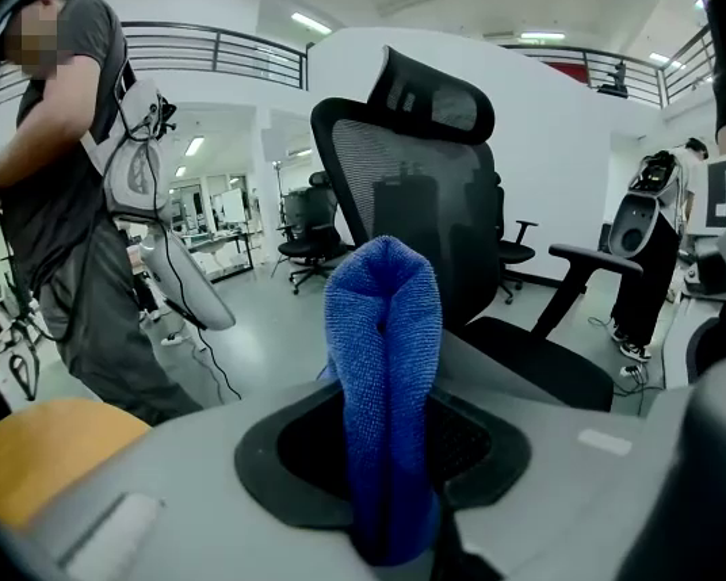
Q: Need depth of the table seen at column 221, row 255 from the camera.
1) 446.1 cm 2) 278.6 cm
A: 2
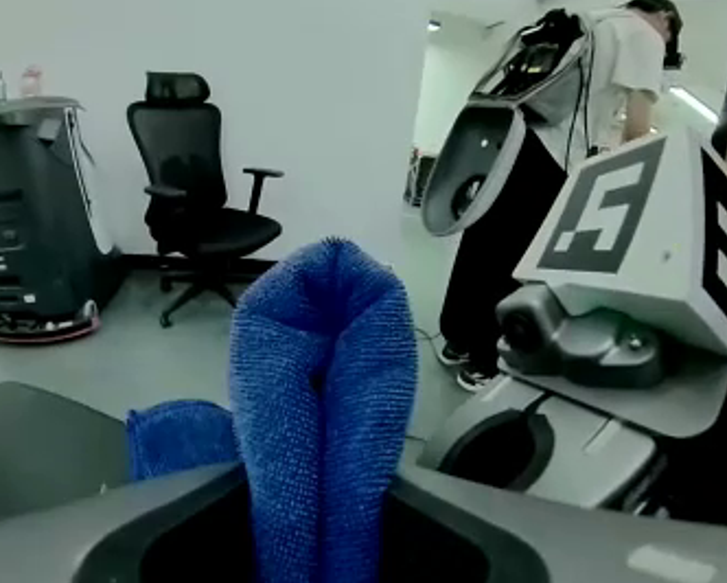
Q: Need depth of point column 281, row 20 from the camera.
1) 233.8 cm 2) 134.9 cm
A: 2
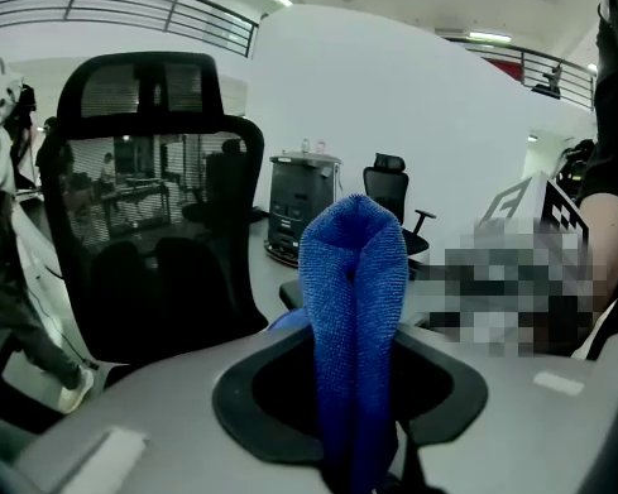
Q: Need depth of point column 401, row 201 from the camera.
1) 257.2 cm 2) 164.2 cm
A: 2
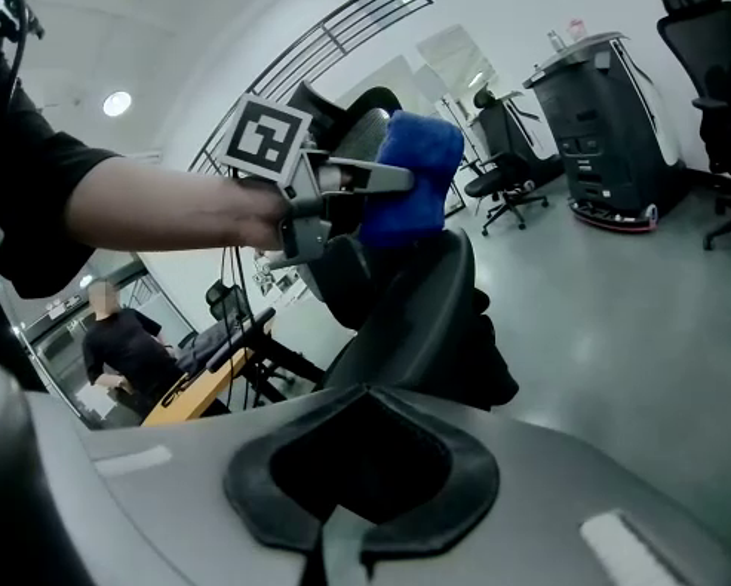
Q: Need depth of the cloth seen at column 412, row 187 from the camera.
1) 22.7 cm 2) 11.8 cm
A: 1
